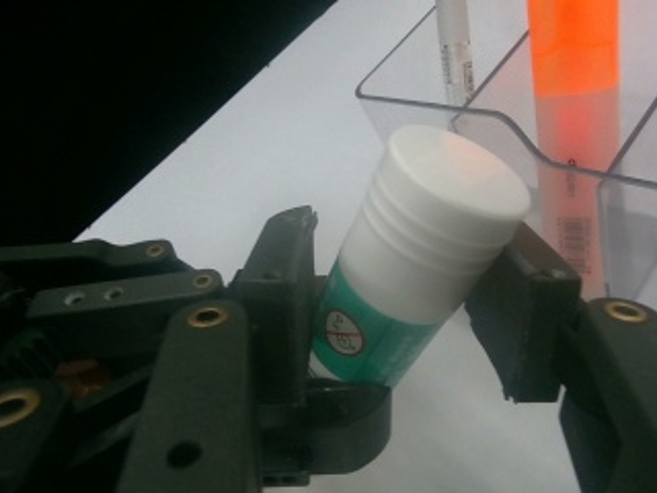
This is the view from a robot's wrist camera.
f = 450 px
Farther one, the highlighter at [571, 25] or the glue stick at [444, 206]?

The highlighter lies farther out.

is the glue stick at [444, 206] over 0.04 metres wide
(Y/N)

N

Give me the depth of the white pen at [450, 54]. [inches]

Around 6.7 inches.

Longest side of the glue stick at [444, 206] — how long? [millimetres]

Approximately 56 millimetres.

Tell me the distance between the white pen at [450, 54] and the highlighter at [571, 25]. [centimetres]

Best guess: 5.0 centimetres.

